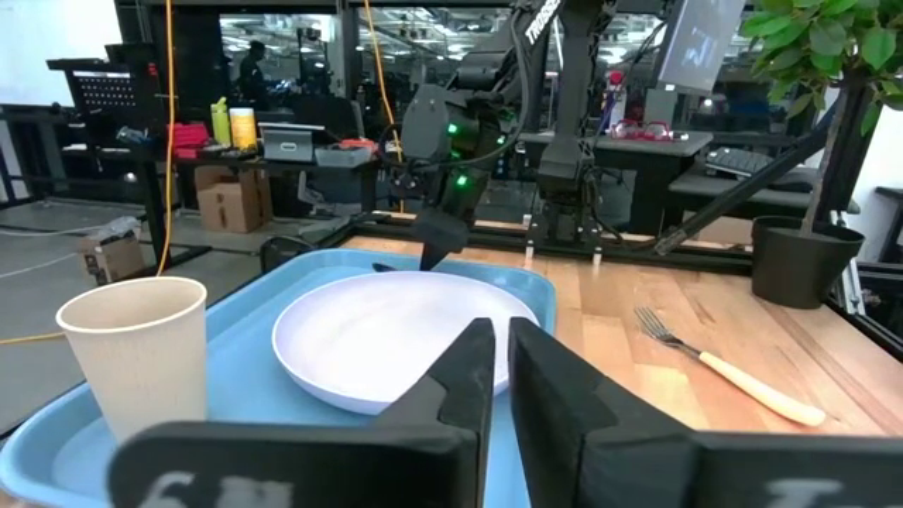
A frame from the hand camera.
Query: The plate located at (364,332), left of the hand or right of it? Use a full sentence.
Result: Relative to the gripper, the plate located at (364,332) is on the left.
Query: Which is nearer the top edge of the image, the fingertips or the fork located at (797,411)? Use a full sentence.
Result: The fingertips are closer to the top edge than the fork located at (797,411).
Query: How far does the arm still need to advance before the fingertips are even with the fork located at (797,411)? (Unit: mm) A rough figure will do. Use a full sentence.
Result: Only counting the approach direction, the fork located at (797,411) is forward of the fingertip plane by 217 millimetres.
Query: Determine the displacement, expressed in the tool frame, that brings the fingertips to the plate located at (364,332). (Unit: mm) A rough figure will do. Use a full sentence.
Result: The gripper should go 107 millimetres to the left, 183 millimetres down and 330 millimetres forward.
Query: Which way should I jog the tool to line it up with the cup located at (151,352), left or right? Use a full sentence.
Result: To grasp the cup located at (151,352), the jaws have to slide left.
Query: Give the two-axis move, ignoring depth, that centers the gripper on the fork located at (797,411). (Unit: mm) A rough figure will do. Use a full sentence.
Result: In the plane at right angles to the fingers, the tool must move to align with the fork located at (797,411) by 276 millimetres to the right and 195 millimetres down.
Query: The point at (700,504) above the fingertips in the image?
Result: No.
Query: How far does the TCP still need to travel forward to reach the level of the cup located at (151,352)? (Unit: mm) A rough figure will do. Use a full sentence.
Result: The fingertips would come level with the cup located at (151,352) after a forward move of 149 millimetres.
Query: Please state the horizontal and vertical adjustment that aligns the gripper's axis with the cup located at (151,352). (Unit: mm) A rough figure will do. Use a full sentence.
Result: It's 201 millimetres to the left and 97 millimetres down in the gripper's frame.
